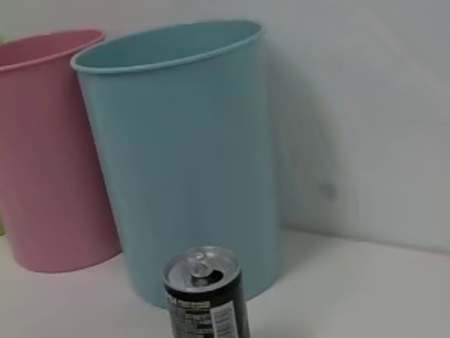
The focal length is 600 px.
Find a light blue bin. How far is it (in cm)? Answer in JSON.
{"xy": [181, 137], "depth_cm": 45.2}
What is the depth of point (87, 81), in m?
0.46
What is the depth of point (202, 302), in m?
0.38
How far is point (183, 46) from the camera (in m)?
0.56
